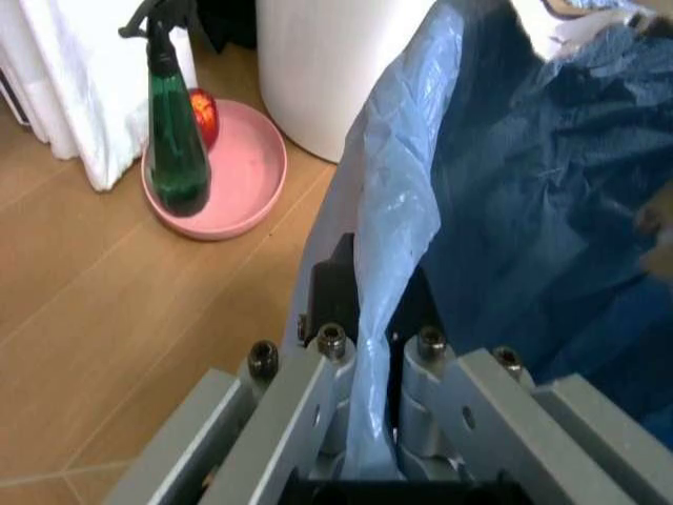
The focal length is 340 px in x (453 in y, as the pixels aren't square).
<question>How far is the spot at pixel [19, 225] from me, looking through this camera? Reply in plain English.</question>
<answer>The z-distance from the camera to the spot at pixel [19, 225] is 17.4 inches.</answer>
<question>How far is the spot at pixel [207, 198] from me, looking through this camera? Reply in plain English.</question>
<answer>The z-distance from the camera to the spot at pixel [207, 198] is 19.5 inches.</answer>
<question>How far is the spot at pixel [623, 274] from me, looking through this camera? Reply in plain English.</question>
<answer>The z-distance from the camera to the spot at pixel [623, 274] is 7.6 inches.</answer>
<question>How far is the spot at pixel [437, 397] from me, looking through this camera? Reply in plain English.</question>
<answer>The z-distance from the camera to the spot at pixel [437, 397] is 3.3 inches.</answer>
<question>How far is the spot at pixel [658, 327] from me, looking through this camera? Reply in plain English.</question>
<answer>The z-distance from the camera to the spot at pixel [658, 327] is 7.4 inches.</answer>
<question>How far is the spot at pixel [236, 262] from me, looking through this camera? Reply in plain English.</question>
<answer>The z-distance from the camera to the spot at pixel [236, 262] is 18.7 inches.</answer>
